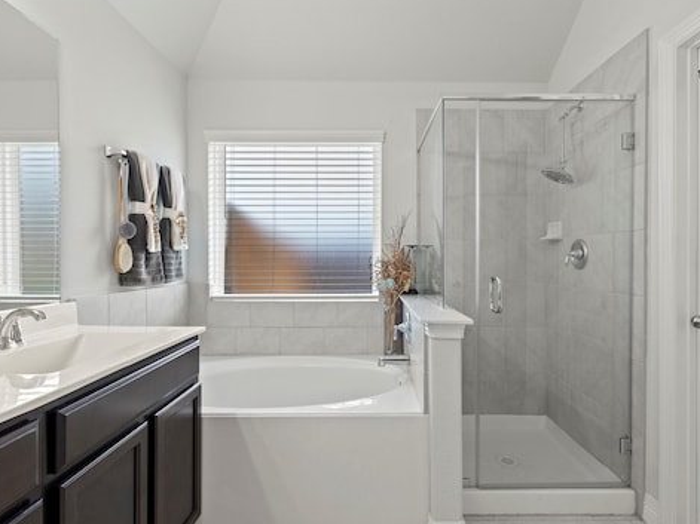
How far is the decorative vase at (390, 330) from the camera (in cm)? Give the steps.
Edges: (397, 298), (397, 354)
True span ≈ 34.5 cm
Apparent span = 354 - 298 = 56 px
Focal length ≈ 480 px
Distance from the camera = focal length · true span / apparent span = 480 · 34.5 / 56 = 295.7 cm
